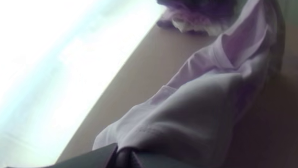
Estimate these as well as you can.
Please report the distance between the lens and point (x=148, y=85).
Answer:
approx. 51.6 cm
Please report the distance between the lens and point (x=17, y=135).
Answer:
approx. 42.7 cm
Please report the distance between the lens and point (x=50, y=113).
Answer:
approx. 53.5 cm
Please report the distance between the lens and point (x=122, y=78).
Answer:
approx. 57.0 cm
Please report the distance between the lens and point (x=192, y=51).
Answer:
approx. 54.7 cm
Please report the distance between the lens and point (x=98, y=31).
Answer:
approx. 64.2 cm
